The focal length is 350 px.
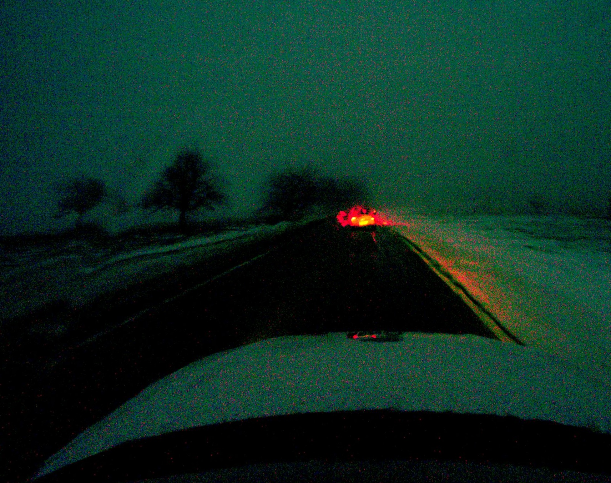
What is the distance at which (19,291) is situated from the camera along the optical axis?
8.57 m

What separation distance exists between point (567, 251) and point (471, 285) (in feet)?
25.1

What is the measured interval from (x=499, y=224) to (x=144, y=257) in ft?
76.2

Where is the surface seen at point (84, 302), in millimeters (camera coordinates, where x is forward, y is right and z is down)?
(6493, -3410, 903)

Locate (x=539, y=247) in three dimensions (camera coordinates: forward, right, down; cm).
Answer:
(1147, 866, 29)

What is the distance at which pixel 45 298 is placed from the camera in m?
7.24

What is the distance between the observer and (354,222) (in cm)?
2078

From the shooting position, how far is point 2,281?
33.5 ft

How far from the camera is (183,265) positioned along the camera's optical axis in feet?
32.0

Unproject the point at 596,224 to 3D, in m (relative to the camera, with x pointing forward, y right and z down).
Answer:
(22.04, 21.49, -1.08)

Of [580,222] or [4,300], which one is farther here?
[580,222]

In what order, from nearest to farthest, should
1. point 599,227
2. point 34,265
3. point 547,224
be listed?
point 34,265
point 599,227
point 547,224

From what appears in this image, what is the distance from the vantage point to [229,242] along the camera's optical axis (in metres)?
16.5

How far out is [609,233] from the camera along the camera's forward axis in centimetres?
1575

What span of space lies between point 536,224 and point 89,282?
86.2ft

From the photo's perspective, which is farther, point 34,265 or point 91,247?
point 91,247

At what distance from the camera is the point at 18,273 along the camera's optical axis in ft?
38.8

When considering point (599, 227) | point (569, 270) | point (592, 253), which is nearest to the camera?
point (569, 270)

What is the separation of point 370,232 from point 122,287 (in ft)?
49.4

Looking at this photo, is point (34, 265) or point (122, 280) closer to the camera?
point (122, 280)

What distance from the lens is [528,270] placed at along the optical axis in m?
7.72

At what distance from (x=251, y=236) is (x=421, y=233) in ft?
29.2

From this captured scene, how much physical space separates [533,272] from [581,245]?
7060mm
